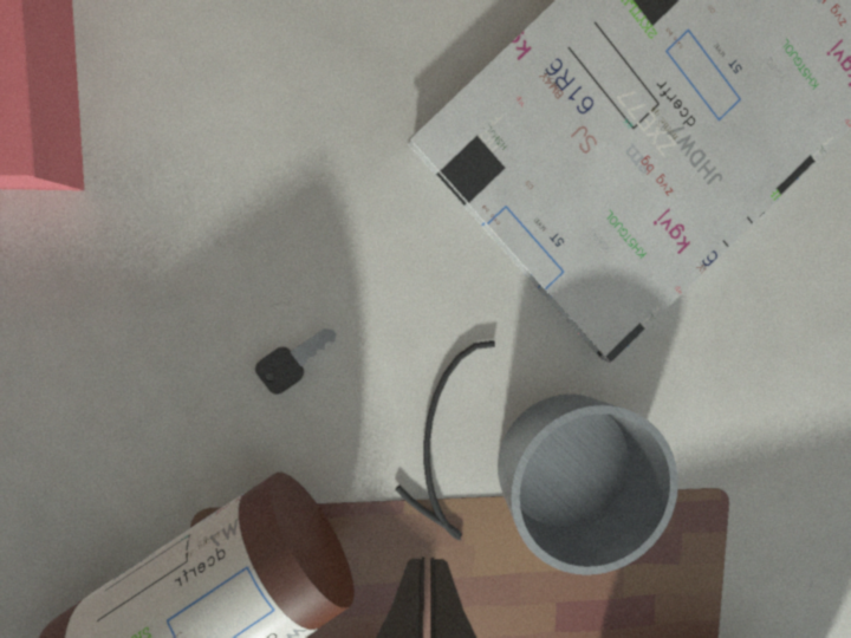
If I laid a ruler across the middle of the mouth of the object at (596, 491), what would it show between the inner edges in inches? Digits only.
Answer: 2.8
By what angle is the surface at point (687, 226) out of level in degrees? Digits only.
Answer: 0
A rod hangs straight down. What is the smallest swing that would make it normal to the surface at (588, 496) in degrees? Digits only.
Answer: 0
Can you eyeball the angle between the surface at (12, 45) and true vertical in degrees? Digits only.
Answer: 90
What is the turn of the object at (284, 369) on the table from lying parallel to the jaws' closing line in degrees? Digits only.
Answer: 35
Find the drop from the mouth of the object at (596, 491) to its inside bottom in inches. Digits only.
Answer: 1.3
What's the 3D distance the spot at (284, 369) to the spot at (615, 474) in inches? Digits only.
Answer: 6.9
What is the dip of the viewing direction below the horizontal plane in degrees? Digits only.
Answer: 80
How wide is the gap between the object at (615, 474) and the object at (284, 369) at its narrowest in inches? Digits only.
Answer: 3.8
